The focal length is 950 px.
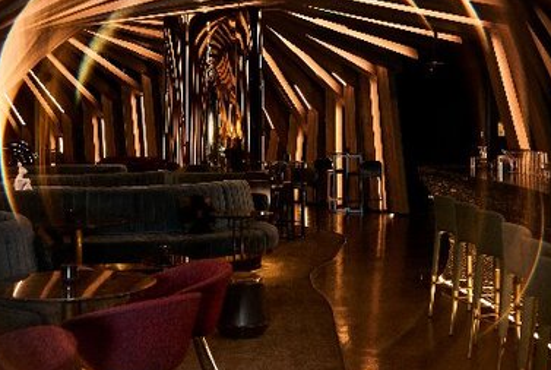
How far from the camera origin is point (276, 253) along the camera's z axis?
33.3ft

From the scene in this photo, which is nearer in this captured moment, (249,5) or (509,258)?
(509,258)

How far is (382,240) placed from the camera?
1132 centimetres

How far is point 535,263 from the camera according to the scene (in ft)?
13.8

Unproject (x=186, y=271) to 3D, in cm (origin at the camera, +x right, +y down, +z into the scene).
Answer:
(-46, 45, 497)

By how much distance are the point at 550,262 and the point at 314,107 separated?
13358mm

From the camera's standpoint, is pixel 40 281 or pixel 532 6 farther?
pixel 532 6

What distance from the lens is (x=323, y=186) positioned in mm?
16274

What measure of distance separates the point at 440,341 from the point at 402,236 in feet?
19.0

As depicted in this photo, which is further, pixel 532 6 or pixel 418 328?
pixel 532 6

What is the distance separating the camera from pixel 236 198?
9.99 meters

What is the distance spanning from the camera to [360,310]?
7.01m

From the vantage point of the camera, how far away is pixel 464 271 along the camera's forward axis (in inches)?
266

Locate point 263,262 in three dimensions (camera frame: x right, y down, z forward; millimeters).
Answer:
(-117, 770, 9532)

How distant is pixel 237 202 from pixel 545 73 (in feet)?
11.1

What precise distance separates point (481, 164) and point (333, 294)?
1.57m

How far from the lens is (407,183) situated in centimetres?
1472

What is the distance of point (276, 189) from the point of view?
42.1 feet

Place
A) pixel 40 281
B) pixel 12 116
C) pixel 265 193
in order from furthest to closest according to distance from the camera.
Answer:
pixel 12 116
pixel 265 193
pixel 40 281

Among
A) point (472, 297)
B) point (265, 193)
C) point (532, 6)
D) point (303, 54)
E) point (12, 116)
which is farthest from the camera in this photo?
point (12, 116)

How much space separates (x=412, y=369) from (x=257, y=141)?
27.1 feet

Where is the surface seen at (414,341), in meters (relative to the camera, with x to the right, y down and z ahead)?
(0.87, 0.98, 6.02)

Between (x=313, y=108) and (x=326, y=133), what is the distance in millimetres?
748
